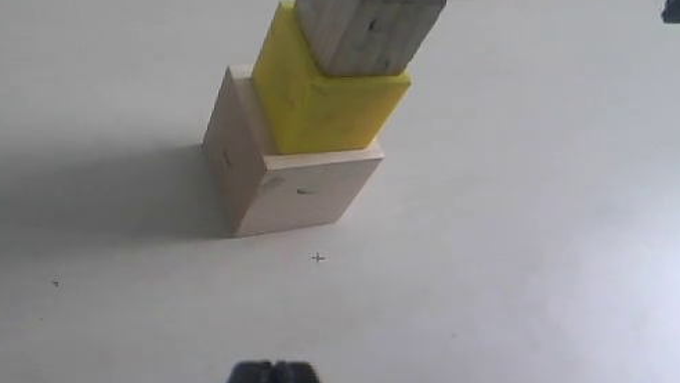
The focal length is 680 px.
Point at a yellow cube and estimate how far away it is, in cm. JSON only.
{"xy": [317, 111], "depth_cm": 36.3}
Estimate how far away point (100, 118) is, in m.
0.465
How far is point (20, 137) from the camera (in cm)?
43.9
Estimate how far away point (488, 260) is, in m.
0.497
